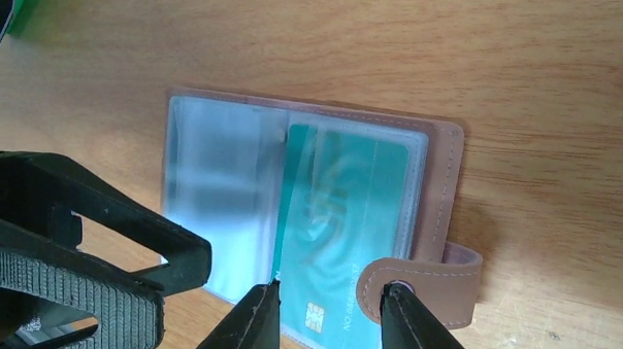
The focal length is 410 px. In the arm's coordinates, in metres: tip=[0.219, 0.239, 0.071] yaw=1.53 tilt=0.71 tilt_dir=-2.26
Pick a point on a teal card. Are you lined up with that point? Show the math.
Teal card: pixel (345, 178)
Where the gripper would land if lowered straight down: (424, 251)
Error right in the picture ≈ -0.030 m
Error up in the picture ≈ 0.025 m
Picture right, in the arm's axes = (cos(yaw), sin(yaw)) = (cos(1.53), sin(1.53)) = (0.041, 0.999)
Picture up, in the arm's axes = (-sin(yaw), cos(yaw)) = (-0.999, 0.041)
Move = error right × picture right + error up × picture up = -0.030 × (0.041, 0.999) + 0.025 × (-0.999, 0.041) = (-0.026, -0.029) m
Goal = tip + move = (0.219, 0.239) + (-0.026, -0.029) = (0.193, 0.210) m
Distance to move = √((-0.026)² + (-0.029)²) = 0.039 m
Lined up (within 0.02 m)? 0.039 ≥ 0.02, so no
